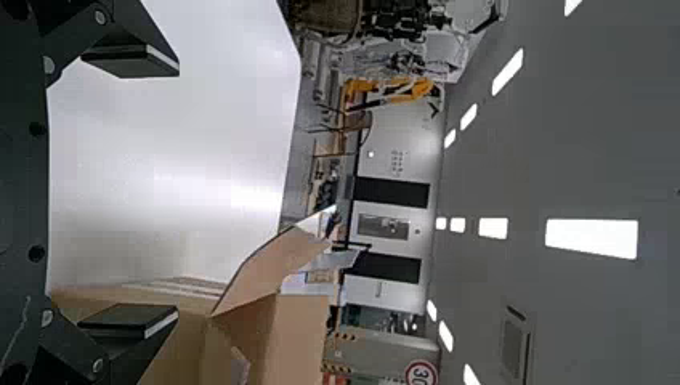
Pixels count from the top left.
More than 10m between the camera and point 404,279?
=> no
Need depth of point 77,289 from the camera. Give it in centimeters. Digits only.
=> 23.9
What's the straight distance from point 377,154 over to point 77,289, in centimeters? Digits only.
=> 816.2
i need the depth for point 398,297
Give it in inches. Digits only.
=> 335.8
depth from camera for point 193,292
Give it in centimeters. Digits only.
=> 29.1
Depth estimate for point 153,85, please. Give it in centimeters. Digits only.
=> 30.8
